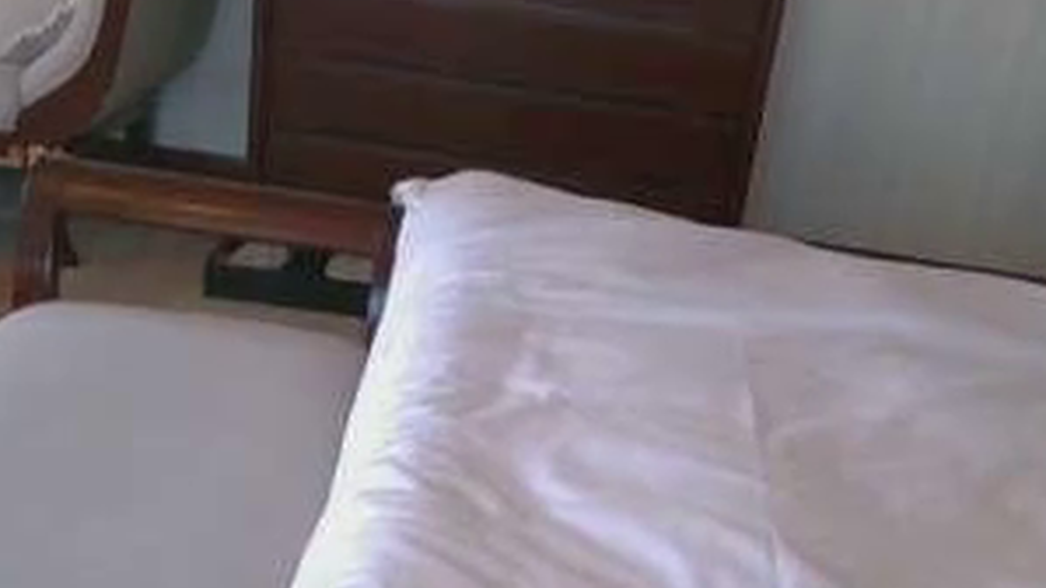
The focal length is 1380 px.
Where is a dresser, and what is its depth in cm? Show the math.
Location: (568, 36)
Opposite edges: (259, 16), (767, 72)
Apparent size = √((767 - 259)² + (72 - 16)²) = 511 px
Actual size ≈ 113.1 cm
Distance = focal length · actual size / apparent size = 1380 · 113.1 / 511 = 305.4 cm
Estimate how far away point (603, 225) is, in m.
1.599
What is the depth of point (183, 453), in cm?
135.8
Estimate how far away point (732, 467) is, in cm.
108.8
